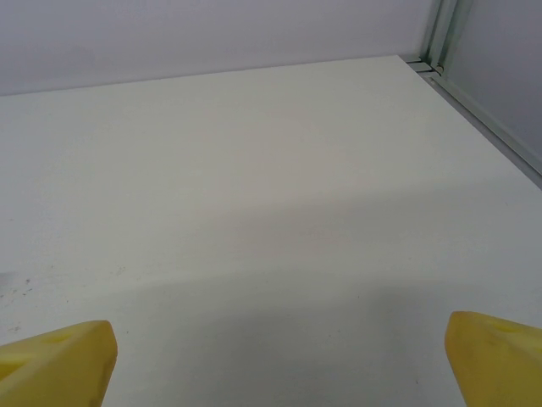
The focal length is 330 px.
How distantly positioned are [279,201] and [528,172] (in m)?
0.211

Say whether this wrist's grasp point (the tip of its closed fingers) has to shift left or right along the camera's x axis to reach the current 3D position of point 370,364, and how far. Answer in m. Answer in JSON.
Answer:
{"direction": "right", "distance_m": 0.045}

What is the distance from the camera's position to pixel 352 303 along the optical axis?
0.578 ft

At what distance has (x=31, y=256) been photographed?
204 millimetres

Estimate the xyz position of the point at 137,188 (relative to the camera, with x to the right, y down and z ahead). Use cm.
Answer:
(-10.0, -1.1, 24.4)

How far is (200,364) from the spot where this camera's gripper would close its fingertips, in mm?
84

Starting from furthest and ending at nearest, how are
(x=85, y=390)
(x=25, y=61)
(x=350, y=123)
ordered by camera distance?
1. (x=25, y=61)
2. (x=350, y=123)
3. (x=85, y=390)

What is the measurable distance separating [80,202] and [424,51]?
0.426 metres

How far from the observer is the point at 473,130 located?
0.922 feet

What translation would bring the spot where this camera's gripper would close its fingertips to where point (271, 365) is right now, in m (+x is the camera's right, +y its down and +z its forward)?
(-0.002, 0.041, 0.062)

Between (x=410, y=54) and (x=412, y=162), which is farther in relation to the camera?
(x=410, y=54)

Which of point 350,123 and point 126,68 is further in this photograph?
point 126,68

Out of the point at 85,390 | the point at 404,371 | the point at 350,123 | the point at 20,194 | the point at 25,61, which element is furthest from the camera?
the point at 25,61

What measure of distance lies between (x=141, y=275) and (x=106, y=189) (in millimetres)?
87

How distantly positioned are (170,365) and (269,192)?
125mm

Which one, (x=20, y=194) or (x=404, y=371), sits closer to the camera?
(x=404, y=371)

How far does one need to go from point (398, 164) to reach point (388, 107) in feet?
0.274

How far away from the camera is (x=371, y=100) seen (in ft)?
1.048

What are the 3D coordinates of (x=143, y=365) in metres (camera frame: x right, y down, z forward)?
(-0.062, 0.078, 0.158)

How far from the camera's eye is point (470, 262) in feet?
0.628

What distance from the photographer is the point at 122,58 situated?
37.1 centimetres

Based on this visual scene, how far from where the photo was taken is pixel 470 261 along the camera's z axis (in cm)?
19.2

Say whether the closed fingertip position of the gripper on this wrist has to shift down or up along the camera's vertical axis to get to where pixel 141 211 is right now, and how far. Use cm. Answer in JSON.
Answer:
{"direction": "up", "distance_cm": 3.0}

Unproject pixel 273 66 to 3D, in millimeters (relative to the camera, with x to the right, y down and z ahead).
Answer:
(0, -166, 399)

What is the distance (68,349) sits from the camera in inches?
2.97

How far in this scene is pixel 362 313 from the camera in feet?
0.566

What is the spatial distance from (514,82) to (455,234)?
0.227 m
